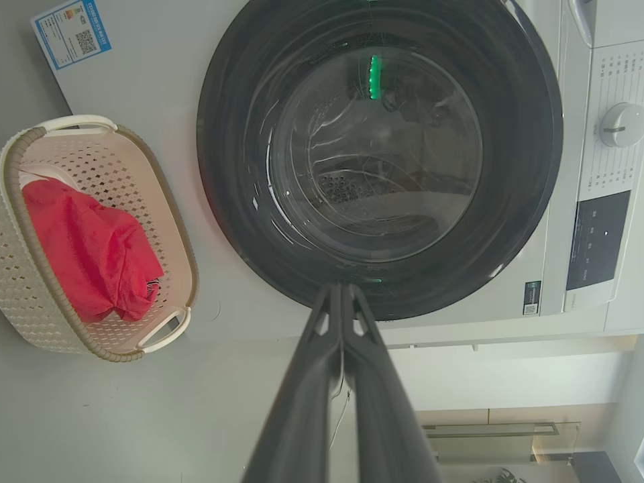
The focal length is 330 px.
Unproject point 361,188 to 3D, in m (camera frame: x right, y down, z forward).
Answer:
(0.052, -0.070, 0.436)

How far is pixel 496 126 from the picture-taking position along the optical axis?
1.189 feet

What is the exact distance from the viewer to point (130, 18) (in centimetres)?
37.4

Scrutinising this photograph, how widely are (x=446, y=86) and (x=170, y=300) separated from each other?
41.8 centimetres

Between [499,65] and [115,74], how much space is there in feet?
1.419

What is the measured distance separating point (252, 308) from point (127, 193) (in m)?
0.230

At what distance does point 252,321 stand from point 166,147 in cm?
27.7

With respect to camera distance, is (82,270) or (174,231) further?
(174,231)

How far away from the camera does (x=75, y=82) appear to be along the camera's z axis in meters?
0.412

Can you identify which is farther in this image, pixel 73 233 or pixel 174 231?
pixel 174 231

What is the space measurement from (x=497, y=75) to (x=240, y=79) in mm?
272

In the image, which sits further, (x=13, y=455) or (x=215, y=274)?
(x=215, y=274)

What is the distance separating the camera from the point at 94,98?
16.34 inches

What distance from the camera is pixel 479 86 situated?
354mm

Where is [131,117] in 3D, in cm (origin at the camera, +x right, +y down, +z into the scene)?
(-23.2, -15.2, 41.2)

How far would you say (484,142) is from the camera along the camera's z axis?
1.229 feet

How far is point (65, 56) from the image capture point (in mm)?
404

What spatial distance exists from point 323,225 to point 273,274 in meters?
0.094

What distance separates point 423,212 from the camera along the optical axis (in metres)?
0.429

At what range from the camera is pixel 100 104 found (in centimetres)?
41.6

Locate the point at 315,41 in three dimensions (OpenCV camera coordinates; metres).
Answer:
(-0.006, -0.208, 0.349)
